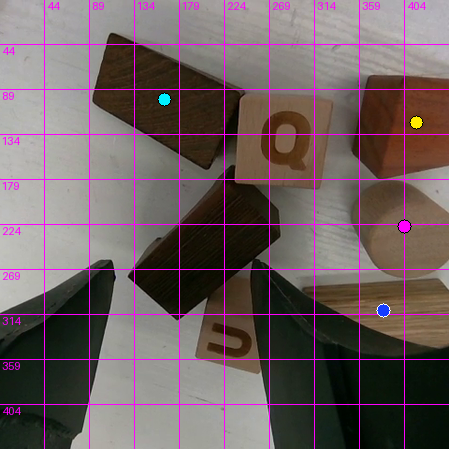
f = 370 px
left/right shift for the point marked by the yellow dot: 2.9 inches to the right
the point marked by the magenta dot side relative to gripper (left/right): right
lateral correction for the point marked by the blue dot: 3.4 inches to the right
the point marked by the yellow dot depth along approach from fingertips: 0.6 inches
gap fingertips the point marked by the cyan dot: 2.6 inches
